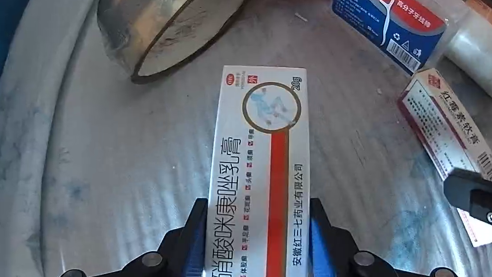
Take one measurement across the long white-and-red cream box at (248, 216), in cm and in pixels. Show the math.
Actual size ≈ 4.0 cm
Opposite edges: (206, 215), (308, 219)
Apparent size = sqrt((308 - 206)^2 + (219 - 215)^2) = 102 px
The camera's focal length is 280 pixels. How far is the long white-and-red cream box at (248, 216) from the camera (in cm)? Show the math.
Depth = focal length * actual size / apparent size = 280 * 4.0 / 102 = 11.0 cm
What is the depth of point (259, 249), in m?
0.099
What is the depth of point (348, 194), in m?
0.167
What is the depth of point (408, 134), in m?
0.181
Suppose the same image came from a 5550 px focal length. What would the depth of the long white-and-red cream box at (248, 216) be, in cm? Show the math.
Depth = focal length * actual size / apparent size = 5550 * 4.0 / 102 = 217.6 cm
